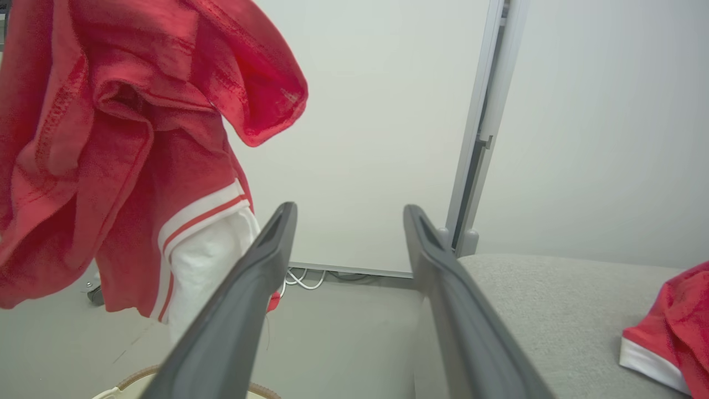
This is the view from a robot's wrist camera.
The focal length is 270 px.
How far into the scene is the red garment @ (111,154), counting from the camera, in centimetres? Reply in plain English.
In this image, the depth of the red garment @ (111,154) is roughly 12.6 cm.
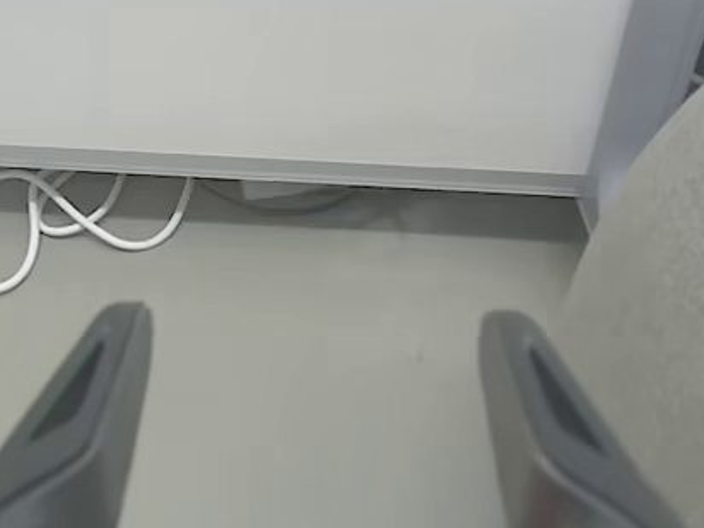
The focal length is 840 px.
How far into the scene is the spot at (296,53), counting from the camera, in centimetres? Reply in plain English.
In this image, the depth of the spot at (296,53) is roughly 59.6 cm.
